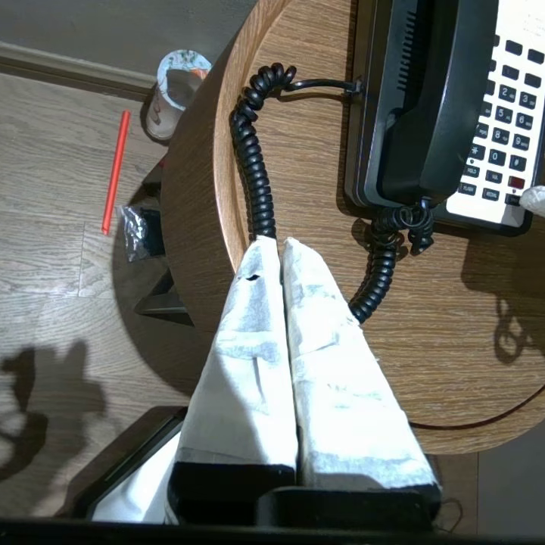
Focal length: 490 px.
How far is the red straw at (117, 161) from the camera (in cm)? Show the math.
Actual span: about 24.1 cm
Opposite edges: (104, 234), (127, 109)
Span in the image = sqrt((127 - 104)^2 + (234 - 109)^2) = 127 px
Depth = focal length * actual span / span in the image = 490 * 24.1 / 127 = 93.0 cm
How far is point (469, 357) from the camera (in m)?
0.40
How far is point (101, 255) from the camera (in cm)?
89.2
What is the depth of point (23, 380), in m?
0.83
